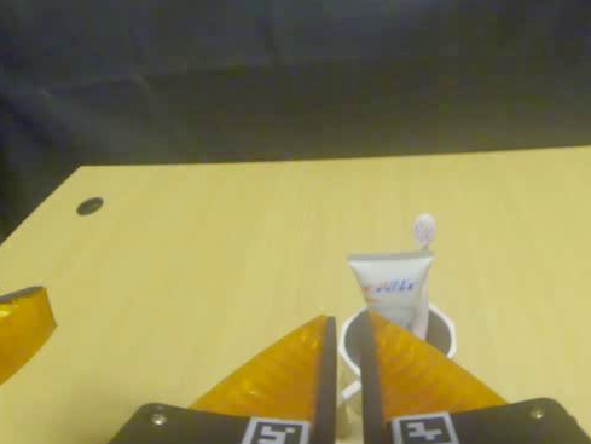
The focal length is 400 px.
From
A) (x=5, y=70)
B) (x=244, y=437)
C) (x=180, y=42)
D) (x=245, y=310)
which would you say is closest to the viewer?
(x=244, y=437)

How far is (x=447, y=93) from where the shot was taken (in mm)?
528

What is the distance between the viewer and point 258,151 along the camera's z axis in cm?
68.7

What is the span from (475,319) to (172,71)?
61.0cm

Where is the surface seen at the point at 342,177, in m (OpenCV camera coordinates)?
(0.073, -0.079, 0.613)

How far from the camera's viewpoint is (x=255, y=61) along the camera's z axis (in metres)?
0.562

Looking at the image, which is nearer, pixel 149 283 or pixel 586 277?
pixel 586 277

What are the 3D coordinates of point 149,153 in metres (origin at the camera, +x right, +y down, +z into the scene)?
(-0.297, -0.151, 0.754)

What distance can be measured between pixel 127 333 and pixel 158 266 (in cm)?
12.3

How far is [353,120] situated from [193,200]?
294mm

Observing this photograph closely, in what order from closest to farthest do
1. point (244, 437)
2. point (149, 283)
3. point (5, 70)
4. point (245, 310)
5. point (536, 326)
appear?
point (244, 437)
point (536, 326)
point (245, 310)
point (149, 283)
point (5, 70)

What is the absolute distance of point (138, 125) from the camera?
2.332ft

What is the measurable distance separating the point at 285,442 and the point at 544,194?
0.526 metres

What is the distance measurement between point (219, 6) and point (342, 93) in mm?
246

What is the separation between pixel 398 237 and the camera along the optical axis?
0.469 m

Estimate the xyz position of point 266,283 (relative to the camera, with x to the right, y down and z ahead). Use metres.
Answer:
(-0.033, 0.079, 0.448)

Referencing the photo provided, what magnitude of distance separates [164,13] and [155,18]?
0.022 m

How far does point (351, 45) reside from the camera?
0.509 metres

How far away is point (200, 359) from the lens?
369 millimetres

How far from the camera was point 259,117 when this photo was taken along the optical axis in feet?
2.086

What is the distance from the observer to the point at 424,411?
87mm

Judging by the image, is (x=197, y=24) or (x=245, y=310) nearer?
(x=245, y=310)

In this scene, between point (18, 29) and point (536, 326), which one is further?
point (18, 29)
